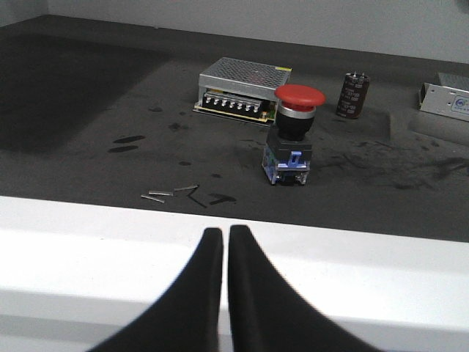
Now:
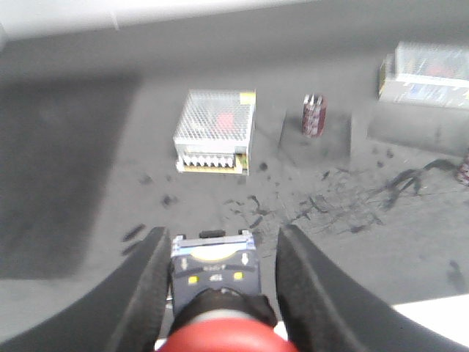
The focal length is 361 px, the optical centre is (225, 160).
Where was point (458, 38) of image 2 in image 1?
out of view
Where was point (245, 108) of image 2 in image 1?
[281, 72]
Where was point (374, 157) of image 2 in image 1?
[418, 142]
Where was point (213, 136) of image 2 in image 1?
[243, 80]
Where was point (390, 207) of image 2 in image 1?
[441, 178]
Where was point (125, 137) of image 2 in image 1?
[142, 81]
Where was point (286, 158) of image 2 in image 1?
[317, 125]
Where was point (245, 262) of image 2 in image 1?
moved
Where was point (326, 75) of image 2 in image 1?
hidden
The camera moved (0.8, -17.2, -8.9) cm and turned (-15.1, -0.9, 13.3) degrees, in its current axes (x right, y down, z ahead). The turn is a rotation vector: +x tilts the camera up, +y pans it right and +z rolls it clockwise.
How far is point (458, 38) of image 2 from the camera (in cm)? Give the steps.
Match in image 1: out of view, so can't triangulate
Depth by eye ≈ 67.5 cm
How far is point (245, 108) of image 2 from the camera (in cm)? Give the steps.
Match in image 1: (281, 72)
Lens distortion: small
Without the rotation = (281, 72) rotated by (15.1, 0.9, -13.3) degrees = (257, -51)
Disparity in y = -51 - 108 = -159 px
Pixels from centre = -51 - 160 = -211 px
Depth = (focal length · move down - pixels from centre · move ahead) / disparity = (361 · (-17.2) - (-211) · (-8.9)) / (-159) = (-6209.2 - 1877.9) / (-159) = -8087.1 / (-159) = 50.9 cm
